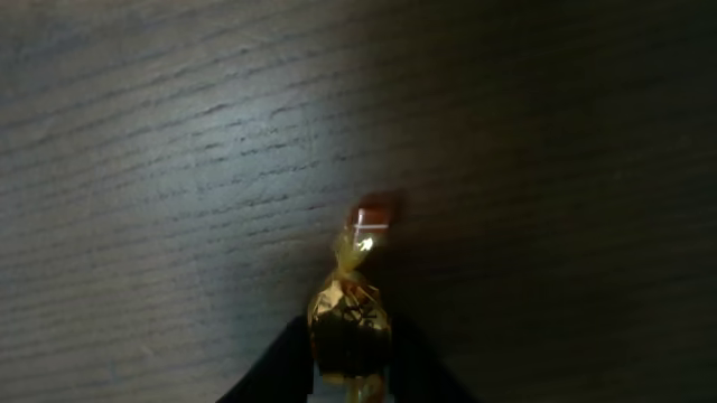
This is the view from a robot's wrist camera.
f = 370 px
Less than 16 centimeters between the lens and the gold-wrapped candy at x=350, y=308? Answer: yes
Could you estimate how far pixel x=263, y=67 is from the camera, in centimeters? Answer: 8.2 centimeters
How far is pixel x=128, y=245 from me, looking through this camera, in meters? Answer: 0.093 meters
